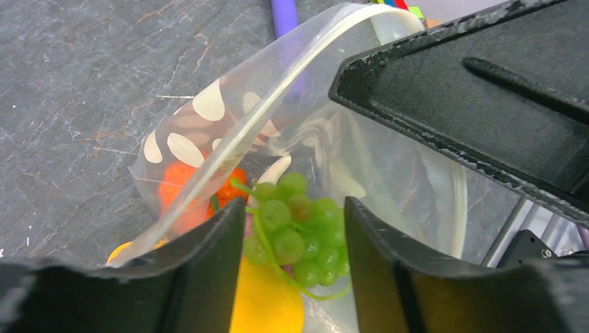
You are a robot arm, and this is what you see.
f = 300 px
Which lies at the greater depth: the spot at (554, 248) or the spot at (42, 85)? the spot at (554, 248)
Report the depth value at the spot at (460, 91). In centimeters, please. 8.1 centimetres
Looking at this photo, is the spot at (67, 46) farther from the camera than the spot at (466, 46)? (Y/N) Y
Work out how far the spot at (554, 248) is from the spot at (360, 311). In centimeters, please. 42.7 centimetres
i need the depth for the spot at (479, 110)
In centimeters, please. 8.1 centimetres
Depth of the spot at (360, 311) from the viewer in centimeters? 11.4 centimetres
